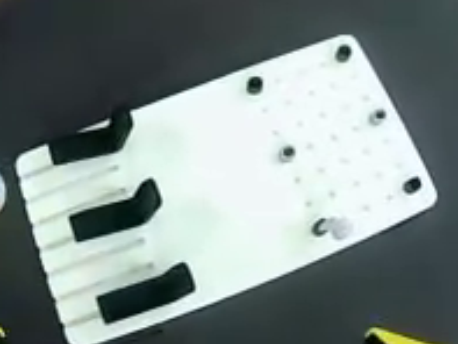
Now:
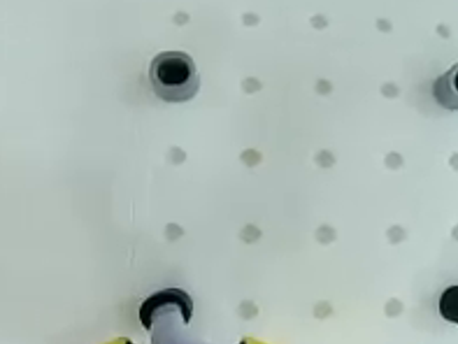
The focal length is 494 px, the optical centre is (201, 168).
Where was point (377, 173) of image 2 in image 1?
[362, 157]
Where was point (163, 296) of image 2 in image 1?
[319, 221]
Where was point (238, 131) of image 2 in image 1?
[313, 163]
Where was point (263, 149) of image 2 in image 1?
[323, 166]
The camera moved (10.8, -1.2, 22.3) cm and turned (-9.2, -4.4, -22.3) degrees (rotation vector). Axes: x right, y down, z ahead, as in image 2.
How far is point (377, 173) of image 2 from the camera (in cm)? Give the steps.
Same point in image 1: (362, 157)
Lens distortion: too large to triangulate
Depth by eye ~ 12.8 cm
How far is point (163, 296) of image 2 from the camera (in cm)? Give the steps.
Same point in image 1: (319, 221)
Lens distortion: small
With the camera's turn undone = (319, 221) rotated by (9.2, 4.4, 22.3) degrees = (343, 192)
Shift in x = 343 - 163 = 180 px
Pixels from centre = 343 - 201 = 142 px
Depth = (focal length * move right - pixels from centre * move ahead) / shift = (494 * 10.8 - 142 * 22.3) / 180 = (5335.2 - 3166.6) / 180 = 2168.6 / 180 = 12.0 cm
